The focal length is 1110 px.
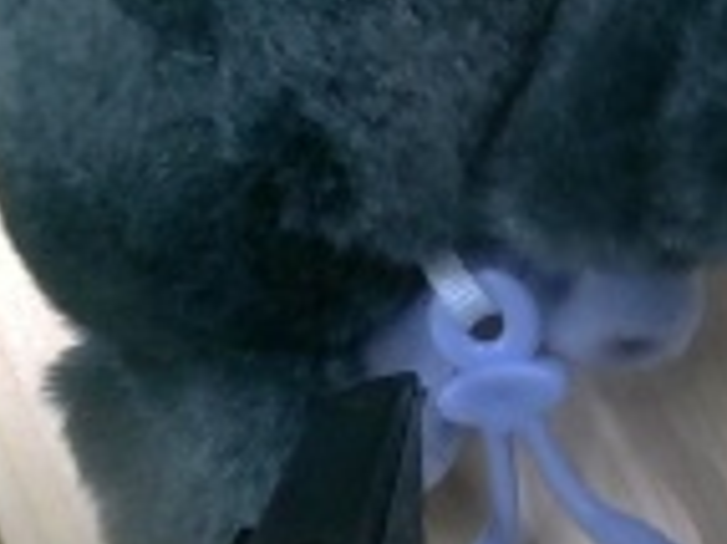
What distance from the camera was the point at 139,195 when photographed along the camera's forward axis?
0.317 feet

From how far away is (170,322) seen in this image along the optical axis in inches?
4.12

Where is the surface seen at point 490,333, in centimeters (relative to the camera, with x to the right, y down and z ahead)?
(1.2, 0.6, 10.3)

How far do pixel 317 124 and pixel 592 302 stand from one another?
0.031 meters

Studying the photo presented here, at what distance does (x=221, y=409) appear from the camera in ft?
0.316

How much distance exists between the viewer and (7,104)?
0.102 meters

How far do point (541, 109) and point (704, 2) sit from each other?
0.015m

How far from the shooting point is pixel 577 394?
12.3 cm

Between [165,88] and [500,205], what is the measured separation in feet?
0.093

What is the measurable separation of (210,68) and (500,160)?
0.024 m

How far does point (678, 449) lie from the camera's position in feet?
0.382

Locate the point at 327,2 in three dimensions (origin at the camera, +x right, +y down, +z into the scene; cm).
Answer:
(-0.2, -2.0, 8.8)

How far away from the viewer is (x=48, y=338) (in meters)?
0.162

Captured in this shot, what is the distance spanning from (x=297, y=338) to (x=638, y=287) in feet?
0.103

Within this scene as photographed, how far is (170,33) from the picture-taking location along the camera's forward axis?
0.091 m

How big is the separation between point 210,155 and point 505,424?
1.38 inches

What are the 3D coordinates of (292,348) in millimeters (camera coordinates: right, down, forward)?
(-6, 6, 93)

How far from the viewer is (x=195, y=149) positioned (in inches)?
3.65
